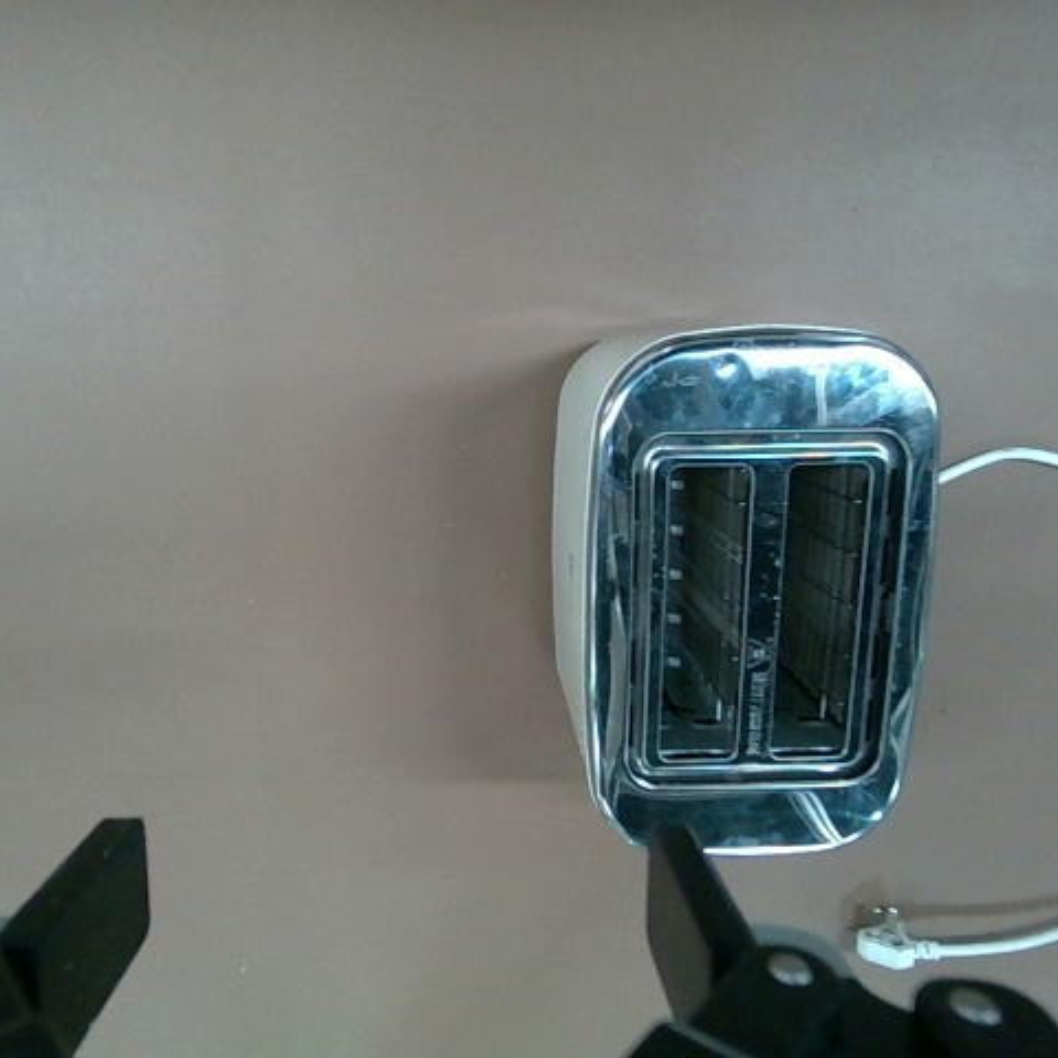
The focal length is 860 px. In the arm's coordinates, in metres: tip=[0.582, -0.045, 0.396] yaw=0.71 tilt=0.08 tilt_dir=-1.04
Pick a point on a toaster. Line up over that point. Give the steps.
Toaster: pixel (752, 583)
Where the gripper would land: (447, 505)
Gap right in the image ≈ 0.139 m
Gap up in the image ≈ -0.006 m
Image right, in the arm's axes = (cos(yaw), sin(yaw)) = (cos(0.71), sin(0.71)) = (0.758, 0.652)
Image up, in the arm's axes = (-sin(yaw), cos(yaw)) = (-0.652, 0.758)
Move = gap right × image right + gap up × image up = 0.139 × (0.758, 0.652) + (-0.006) × (-0.652, 0.758) = (0.109, 0.086) m
New position = tip + move = (0.582, -0.045) + (0.109, 0.086) = (0.691, 0.041) m
Length of the move = √(0.109² + 0.086²) = 0.139 m
Lined up to begin with (within 0.02 m)? 0.139 ≥ 0.02, so no
